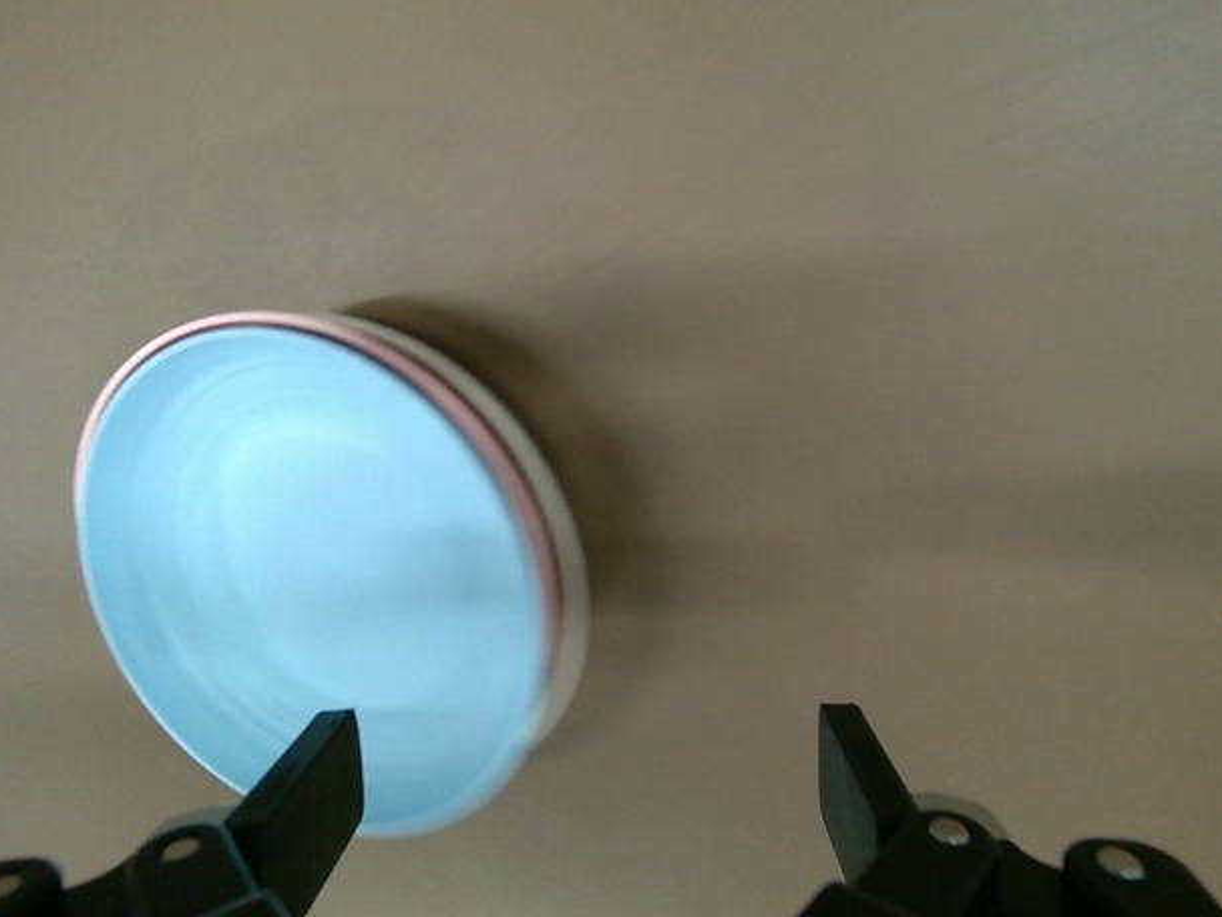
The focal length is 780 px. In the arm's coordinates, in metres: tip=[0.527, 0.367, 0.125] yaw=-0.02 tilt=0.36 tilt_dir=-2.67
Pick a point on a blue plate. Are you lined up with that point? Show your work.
Blue plate: at (304, 545)
Where the gripper would land: (716, 512)
Gap right in the image ≈ -0.157 m
Gap up in the image ≈ -0.019 m
Image right, in the arm's axes = (cos(yaw), sin(yaw)) = (cos(-0.02), sin(-0.02)) = (1.000, -0.020)
Image up, in the arm's axes = (-sin(yaw), cos(yaw)) = (0.020, 1.000)
Move = gap right · image right + gap up · image up = -0.157 · (1.000, -0.020) + (-0.019) · (0.020, 1.000) = (-0.157, -0.016) m
New position = tip + move = (0.527, 0.367) + (-0.157, -0.016) = (0.370, 0.351) m
Distance to move = √((-0.157)² + (-0.016)²) = 0.158 m
Lined up (within 0.02 m)? 0.158 ≥ 0.02, so no
